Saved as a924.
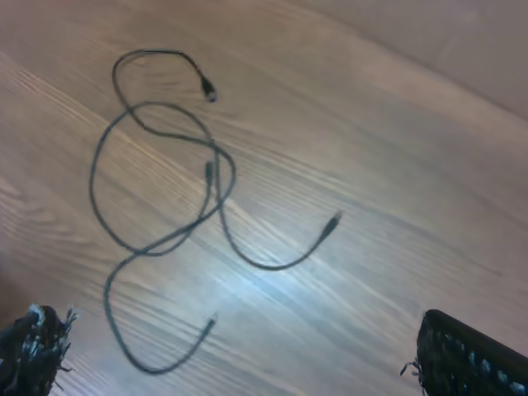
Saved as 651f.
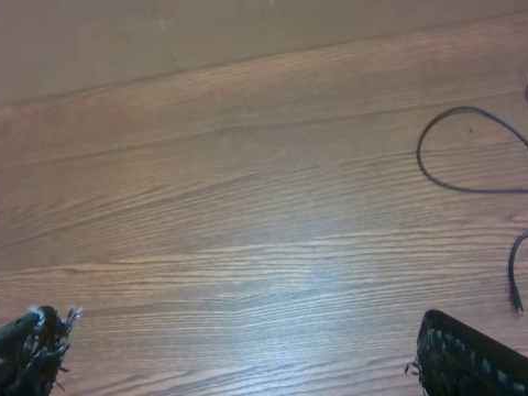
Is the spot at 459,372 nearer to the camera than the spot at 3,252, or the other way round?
the spot at 459,372
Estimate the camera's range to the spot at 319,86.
64.2 cm
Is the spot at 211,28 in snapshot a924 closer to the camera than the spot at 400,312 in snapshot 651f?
no
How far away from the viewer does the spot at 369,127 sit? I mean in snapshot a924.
57.2 cm
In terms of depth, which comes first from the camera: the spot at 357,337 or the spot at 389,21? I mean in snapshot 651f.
the spot at 357,337
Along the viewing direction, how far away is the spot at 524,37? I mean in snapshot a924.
49.5 cm
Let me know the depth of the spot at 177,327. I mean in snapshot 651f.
49.3 cm
